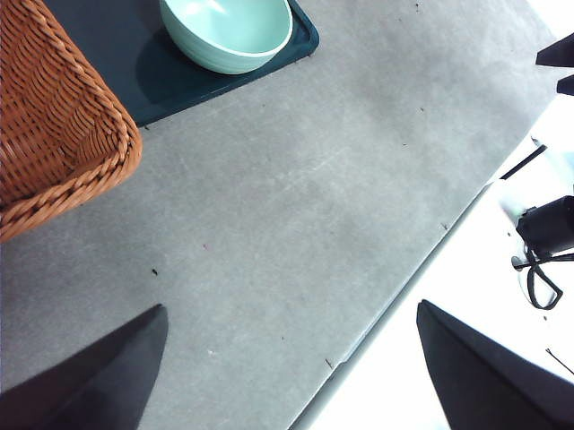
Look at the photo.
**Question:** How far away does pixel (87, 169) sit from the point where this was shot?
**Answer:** 26 cm

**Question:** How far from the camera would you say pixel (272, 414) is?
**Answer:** 30 cm

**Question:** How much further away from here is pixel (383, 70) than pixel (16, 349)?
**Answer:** 27 cm

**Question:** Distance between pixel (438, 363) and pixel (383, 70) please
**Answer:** 47 cm

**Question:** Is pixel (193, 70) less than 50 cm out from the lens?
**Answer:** Yes

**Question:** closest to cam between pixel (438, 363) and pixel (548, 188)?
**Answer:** Pixel (438, 363)

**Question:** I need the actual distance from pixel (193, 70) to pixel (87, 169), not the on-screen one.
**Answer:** 17 cm

